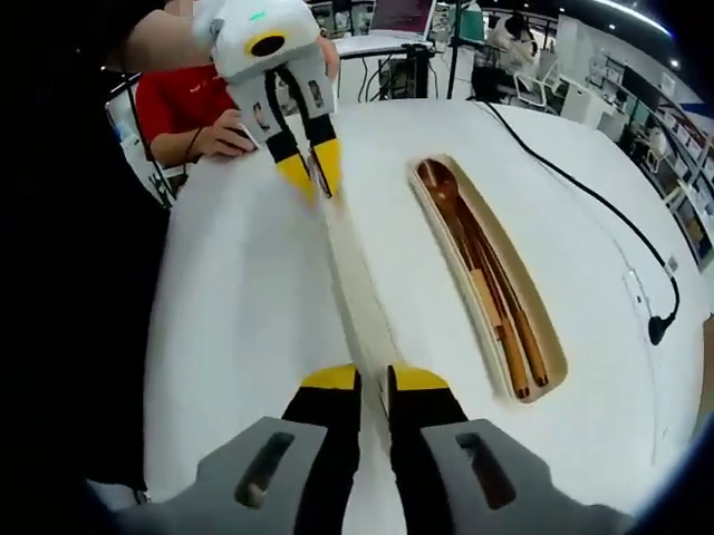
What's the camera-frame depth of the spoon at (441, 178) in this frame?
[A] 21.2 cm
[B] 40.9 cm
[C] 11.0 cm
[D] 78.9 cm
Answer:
[A] 21.2 cm
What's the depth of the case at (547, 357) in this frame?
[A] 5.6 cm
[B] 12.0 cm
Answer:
[B] 12.0 cm
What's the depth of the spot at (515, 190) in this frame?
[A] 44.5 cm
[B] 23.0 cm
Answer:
[B] 23.0 cm
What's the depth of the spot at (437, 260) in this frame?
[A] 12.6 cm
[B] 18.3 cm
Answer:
[B] 18.3 cm
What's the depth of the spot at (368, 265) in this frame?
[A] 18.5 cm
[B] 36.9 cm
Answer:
[A] 18.5 cm
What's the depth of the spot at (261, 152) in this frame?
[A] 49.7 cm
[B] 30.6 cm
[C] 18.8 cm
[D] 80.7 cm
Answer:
[B] 30.6 cm
